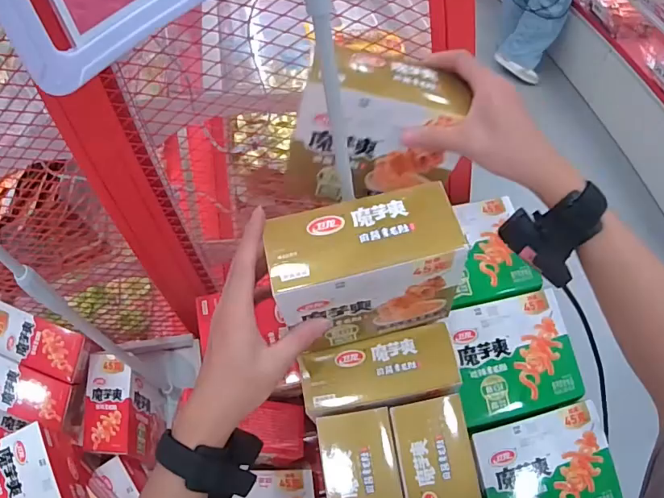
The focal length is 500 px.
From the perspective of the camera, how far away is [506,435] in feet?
1.437

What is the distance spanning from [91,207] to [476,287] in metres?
0.498

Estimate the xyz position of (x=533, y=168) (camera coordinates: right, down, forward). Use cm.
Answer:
(15.0, -5.8, 34.3)

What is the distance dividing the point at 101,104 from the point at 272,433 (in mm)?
378

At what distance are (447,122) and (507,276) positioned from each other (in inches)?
9.03

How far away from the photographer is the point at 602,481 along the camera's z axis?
0.397 metres

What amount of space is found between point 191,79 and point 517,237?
0.308 m

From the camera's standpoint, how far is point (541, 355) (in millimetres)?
475

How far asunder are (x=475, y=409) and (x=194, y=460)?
27.6 cm

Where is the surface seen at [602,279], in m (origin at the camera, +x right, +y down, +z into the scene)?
(0.205, 0.026, 0.336)

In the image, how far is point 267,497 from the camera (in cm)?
52.5

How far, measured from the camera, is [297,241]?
34.6cm

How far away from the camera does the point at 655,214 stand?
156.1 cm

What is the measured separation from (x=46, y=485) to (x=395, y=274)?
38.4 centimetres

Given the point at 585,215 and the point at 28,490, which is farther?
the point at 28,490

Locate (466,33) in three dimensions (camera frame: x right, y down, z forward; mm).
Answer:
(123, -195, 408)

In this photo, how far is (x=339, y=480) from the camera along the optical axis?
0.368m

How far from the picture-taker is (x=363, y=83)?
13.97 inches

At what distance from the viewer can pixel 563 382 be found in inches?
18.04
